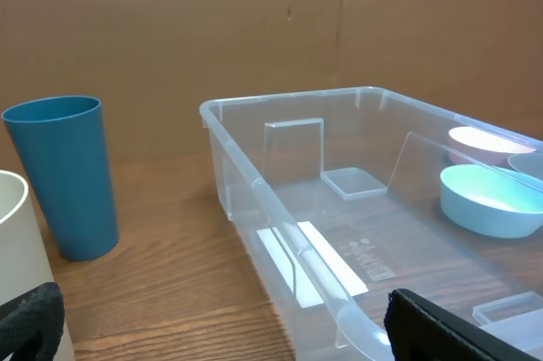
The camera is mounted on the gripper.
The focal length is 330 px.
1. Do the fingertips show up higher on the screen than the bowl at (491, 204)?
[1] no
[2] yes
1
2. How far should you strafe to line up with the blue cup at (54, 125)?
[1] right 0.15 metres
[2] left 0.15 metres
2
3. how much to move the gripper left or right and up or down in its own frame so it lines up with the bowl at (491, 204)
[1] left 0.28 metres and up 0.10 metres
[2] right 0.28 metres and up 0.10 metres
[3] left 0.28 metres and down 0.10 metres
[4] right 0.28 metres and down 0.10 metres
4
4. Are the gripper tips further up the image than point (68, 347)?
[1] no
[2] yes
2
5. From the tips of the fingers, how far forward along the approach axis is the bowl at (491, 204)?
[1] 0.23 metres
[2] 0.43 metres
1
